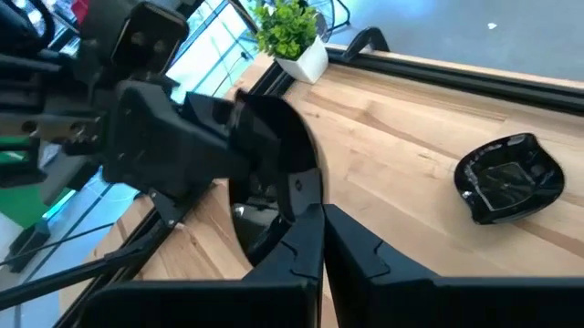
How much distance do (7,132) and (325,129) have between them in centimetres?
39.9

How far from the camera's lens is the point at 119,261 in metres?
0.52

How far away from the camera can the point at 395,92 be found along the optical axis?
45.4 centimetres

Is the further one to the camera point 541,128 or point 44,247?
point 44,247

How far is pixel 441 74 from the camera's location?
0.41 m

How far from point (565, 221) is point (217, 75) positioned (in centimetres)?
268.3

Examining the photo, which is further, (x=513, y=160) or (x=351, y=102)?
(x=351, y=102)

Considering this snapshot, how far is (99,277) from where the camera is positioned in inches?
22.21

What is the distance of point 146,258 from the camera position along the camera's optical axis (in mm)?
550

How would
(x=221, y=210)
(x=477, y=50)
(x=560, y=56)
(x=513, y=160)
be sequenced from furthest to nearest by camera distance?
(x=477, y=50)
(x=560, y=56)
(x=221, y=210)
(x=513, y=160)

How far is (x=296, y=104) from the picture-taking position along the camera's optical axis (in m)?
0.56

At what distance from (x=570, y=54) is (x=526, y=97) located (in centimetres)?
130.9

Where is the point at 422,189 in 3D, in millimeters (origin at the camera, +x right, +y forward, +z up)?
(151, 360, -31)

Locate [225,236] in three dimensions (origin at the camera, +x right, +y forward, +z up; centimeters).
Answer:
(-11.6, 48.3, -11.7)

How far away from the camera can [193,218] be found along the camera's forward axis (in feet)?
1.80

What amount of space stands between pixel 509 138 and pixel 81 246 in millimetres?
2854

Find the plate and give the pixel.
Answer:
[265, 173]

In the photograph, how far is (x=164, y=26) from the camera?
19.1 cm
